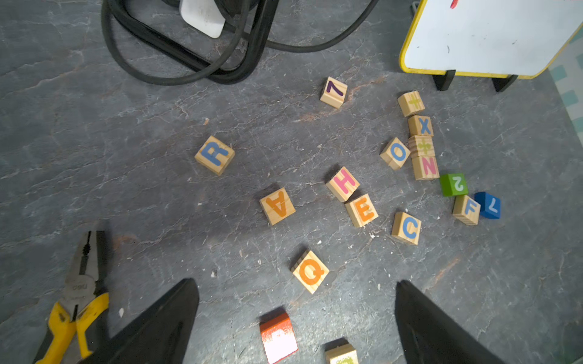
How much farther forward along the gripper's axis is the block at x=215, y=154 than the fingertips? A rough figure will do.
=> 142 mm.
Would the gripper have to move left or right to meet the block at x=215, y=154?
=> Left.
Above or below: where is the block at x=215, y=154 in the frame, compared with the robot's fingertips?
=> Above.
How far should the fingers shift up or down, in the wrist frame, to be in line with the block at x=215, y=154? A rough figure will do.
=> Up 10 mm.
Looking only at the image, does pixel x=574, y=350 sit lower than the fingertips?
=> Yes.
